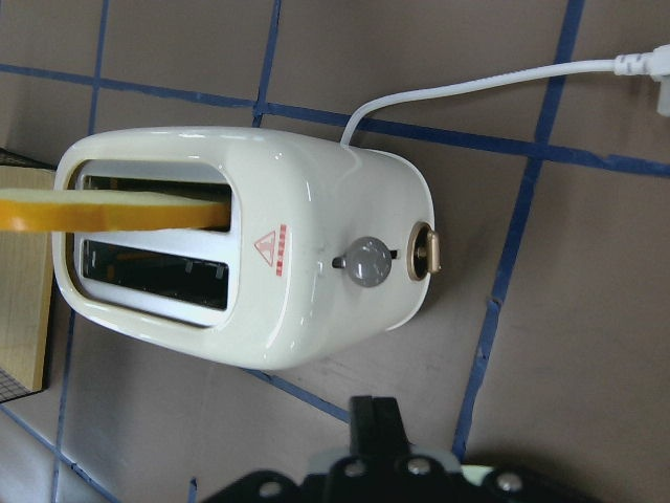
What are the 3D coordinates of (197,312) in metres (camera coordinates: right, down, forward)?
(-0.080, 0.036, 0.268)

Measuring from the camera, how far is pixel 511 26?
1.063 feet

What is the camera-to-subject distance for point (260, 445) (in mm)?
454

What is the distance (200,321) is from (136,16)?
0.401 m

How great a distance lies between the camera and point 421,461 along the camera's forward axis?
0.113m

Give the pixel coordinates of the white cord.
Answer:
(461,90)

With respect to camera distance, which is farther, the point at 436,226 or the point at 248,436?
the point at 248,436

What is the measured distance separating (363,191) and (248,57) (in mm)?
244

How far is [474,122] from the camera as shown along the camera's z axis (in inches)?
13.35

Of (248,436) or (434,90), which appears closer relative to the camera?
(434,90)

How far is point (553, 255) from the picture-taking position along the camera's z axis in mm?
318

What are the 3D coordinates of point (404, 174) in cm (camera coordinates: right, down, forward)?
(4.2, -4.9, 32.2)

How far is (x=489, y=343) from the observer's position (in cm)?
34.2

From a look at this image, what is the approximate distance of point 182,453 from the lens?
0.508 metres

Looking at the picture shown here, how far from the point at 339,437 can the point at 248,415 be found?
100 millimetres

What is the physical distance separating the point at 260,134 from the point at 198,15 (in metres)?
0.295

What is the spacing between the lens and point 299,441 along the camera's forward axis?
0.430 meters

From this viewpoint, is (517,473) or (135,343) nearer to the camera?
(517,473)
